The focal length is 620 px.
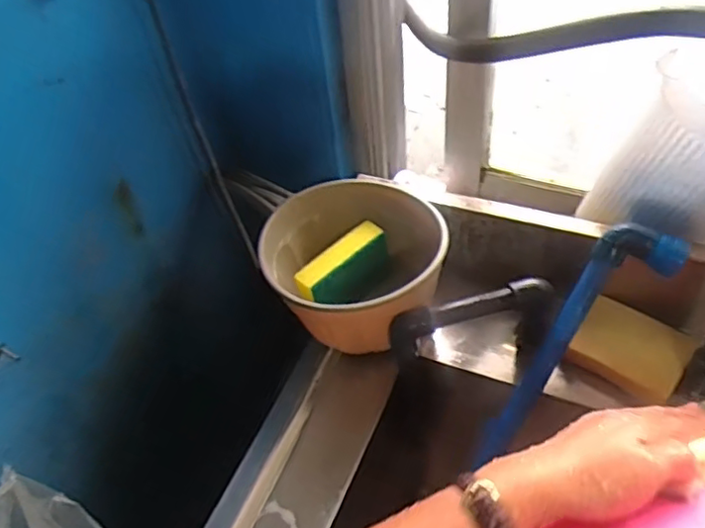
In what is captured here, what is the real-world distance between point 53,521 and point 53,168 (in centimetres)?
31.2

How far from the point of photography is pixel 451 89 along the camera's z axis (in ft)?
2.245

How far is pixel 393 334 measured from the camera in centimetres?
56.6

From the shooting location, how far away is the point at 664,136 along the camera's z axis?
1.633 feet

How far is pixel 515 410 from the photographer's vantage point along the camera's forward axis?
587 millimetres

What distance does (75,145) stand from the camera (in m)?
0.509

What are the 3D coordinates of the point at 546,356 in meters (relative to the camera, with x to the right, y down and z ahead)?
(0.179, 0.086, 0.575)

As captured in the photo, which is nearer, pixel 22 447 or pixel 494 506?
pixel 494 506

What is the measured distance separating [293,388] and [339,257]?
13.7 centimetres

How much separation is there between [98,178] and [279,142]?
215 mm

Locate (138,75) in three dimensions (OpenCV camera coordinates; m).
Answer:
(-0.187, -0.165, 0.547)

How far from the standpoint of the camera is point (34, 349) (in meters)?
0.544

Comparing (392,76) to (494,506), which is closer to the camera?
(494,506)

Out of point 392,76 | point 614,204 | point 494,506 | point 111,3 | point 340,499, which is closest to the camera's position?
point 494,506

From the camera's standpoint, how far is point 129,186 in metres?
0.580

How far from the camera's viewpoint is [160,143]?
0.598 meters

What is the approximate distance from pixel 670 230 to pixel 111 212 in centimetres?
51.4

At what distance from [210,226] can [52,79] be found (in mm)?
247

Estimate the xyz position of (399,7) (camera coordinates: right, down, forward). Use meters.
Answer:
(0.049, -0.267, 0.646)

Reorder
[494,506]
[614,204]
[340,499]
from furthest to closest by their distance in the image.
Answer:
[614,204] → [340,499] → [494,506]

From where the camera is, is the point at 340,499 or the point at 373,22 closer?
the point at 340,499

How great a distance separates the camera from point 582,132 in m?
0.670

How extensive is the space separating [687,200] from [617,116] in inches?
6.46
